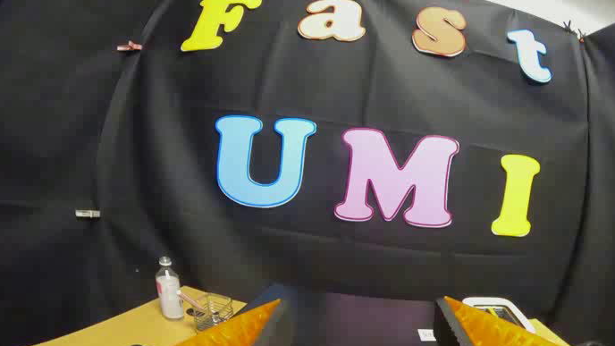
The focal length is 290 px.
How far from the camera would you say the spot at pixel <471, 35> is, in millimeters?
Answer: 844
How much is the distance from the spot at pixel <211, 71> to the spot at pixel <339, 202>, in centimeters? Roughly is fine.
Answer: 70
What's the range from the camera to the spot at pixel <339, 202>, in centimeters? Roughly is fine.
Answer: 87
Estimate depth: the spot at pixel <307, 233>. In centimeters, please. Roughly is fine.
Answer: 87
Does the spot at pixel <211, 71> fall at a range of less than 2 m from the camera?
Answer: yes
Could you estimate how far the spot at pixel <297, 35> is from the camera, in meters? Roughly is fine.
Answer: 0.93
